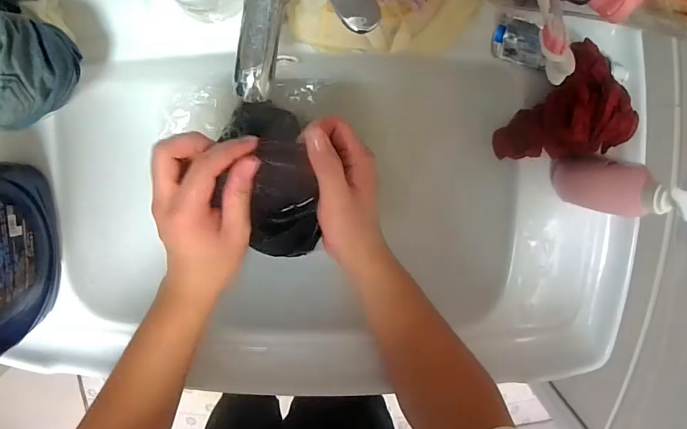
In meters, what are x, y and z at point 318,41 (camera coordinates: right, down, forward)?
(-0.018, -0.148, 0.361)

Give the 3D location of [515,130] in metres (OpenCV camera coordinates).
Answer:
(0.180, -0.080, 0.427)

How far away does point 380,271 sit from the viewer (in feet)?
1.285

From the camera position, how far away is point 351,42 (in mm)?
366

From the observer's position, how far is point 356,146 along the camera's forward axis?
14.67 inches

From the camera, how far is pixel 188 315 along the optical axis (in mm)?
341

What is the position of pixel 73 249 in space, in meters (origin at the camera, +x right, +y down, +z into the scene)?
(-0.296, 0.045, 0.426)

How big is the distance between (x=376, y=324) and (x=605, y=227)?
0.287 meters

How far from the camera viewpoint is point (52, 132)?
39.1cm

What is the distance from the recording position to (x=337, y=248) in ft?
1.254

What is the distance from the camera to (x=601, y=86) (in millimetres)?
358

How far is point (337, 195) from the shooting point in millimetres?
352

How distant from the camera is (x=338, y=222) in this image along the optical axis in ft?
1.194

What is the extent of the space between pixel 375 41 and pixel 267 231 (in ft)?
0.663
